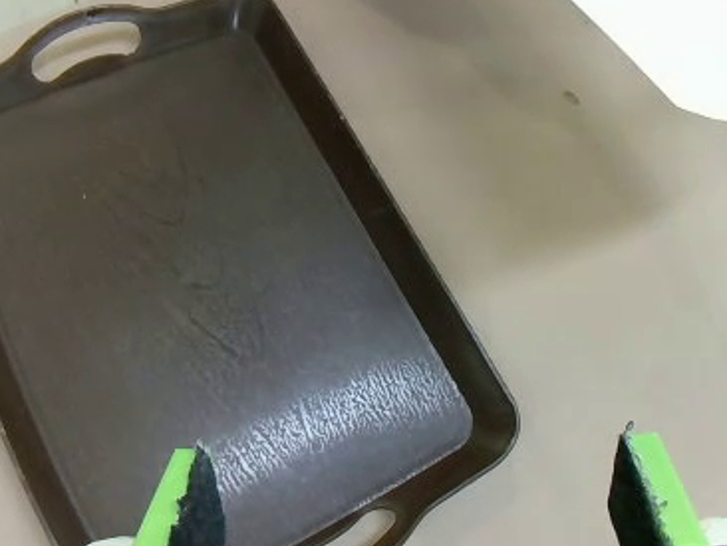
Seen from the camera, which is farther off, the spot at pixel x=370, y=193 or the spot at pixel x=636, y=118? The spot at pixel x=636, y=118
What distance is the spot at pixel x=676, y=330 from the camera at in meters? A rough figure will do. 0.53 m
Checking: how far is the spot at pixel x=108, y=177 from my camera right now in meters? A rough figure will do. 0.46 m
